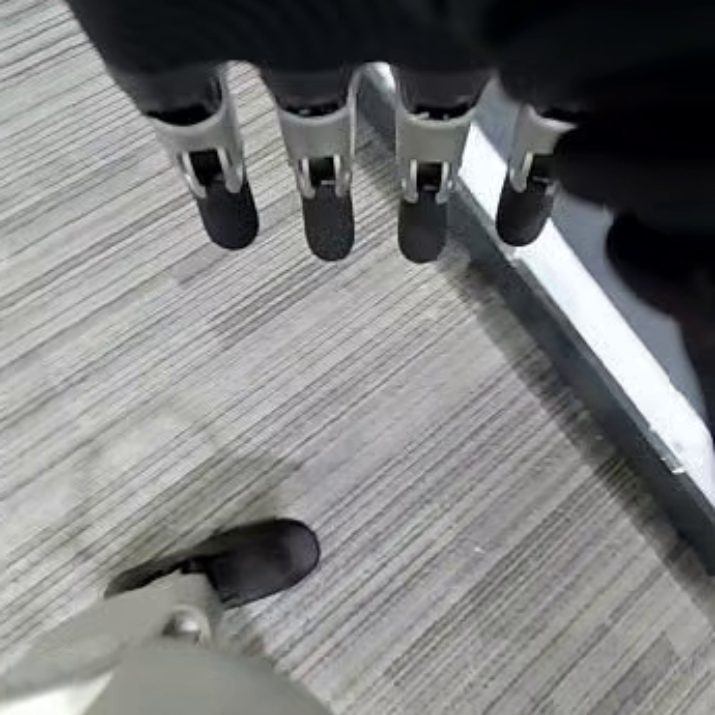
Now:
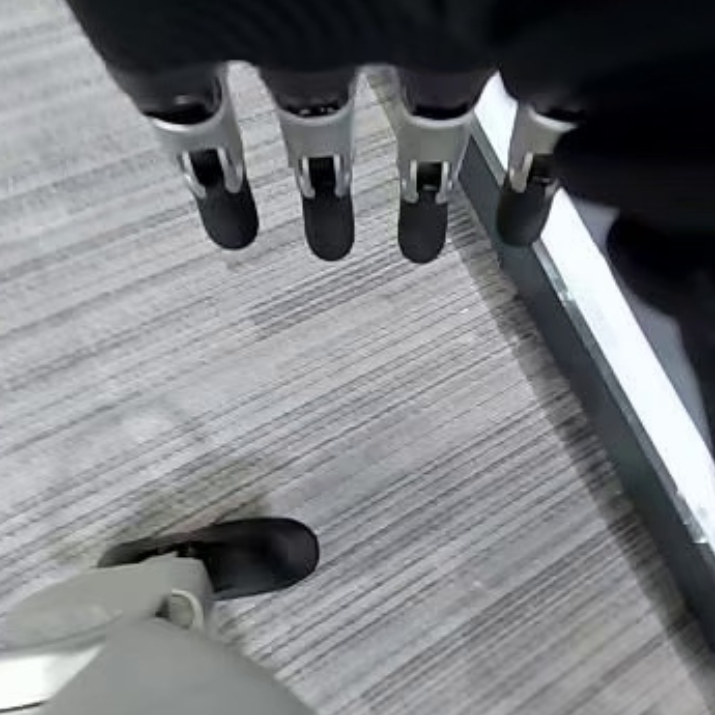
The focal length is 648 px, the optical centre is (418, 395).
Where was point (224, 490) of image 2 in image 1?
[217, 502]
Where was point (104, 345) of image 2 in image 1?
[71, 380]
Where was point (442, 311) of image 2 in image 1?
[401, 290]
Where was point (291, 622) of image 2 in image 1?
[304, 617]
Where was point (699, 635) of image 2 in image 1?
[695, 561]
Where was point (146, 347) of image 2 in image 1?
[113, 376]
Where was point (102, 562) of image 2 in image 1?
[109, 592]
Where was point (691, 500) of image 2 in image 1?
[665, 436]
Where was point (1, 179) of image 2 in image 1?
out of view
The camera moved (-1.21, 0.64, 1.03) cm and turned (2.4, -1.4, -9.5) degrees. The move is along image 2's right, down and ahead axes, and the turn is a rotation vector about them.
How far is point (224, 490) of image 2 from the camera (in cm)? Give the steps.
Match in image 1: (217, 502)
Lens distortion: small
Without the rotation = (217, 502) rotated by (-2.4, 1.4, 9.5) degrees = (216, 496)
Disparity in x = 216 - 224 = -8 px, too small to triangulate
Estimated depth ≈ 60.6 cm
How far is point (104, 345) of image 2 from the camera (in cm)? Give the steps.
Match in image 1: (71, 380)
Lens distortion: small
Without the rotation = (71, 380) rotated by (-2.4, 1.4, 9.5) degrees = (97, 352)
Disparity in x = 97 - 104 = -7 px, too small to triangulate
Estimated depth ≈ 59.7 cm
